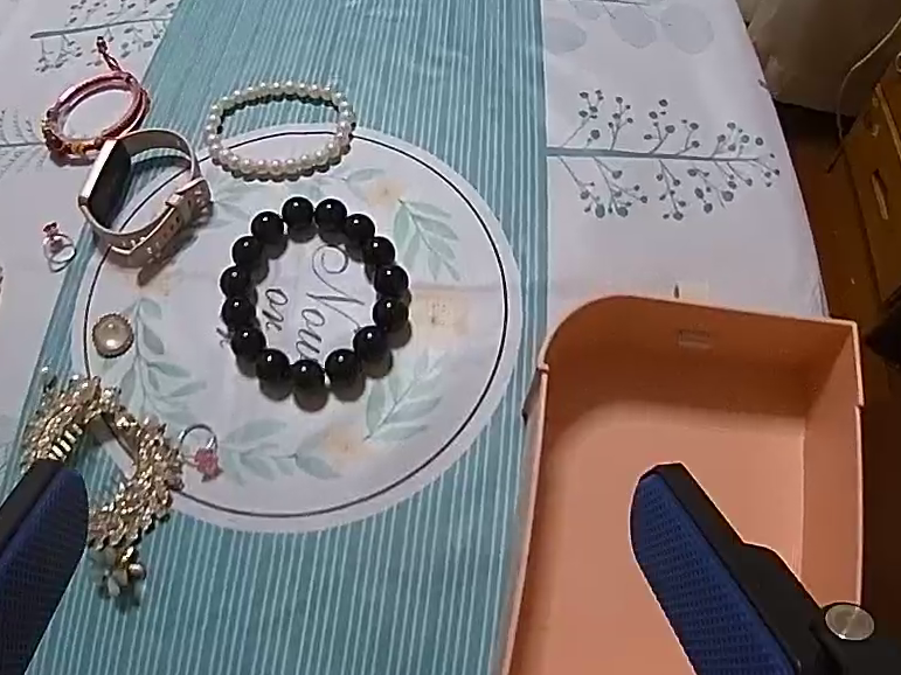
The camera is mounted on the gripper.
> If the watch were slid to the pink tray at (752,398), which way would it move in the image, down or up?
down
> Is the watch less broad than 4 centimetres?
Nope.
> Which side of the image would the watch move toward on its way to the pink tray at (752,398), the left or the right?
right
